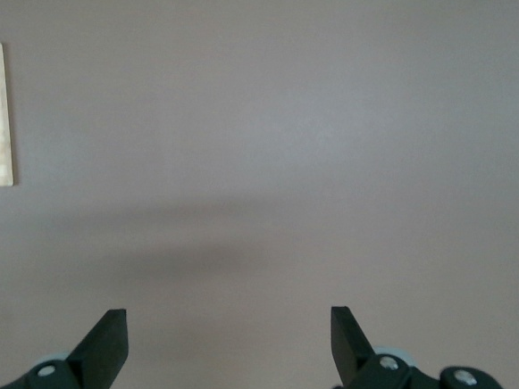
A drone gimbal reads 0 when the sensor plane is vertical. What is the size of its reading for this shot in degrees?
85
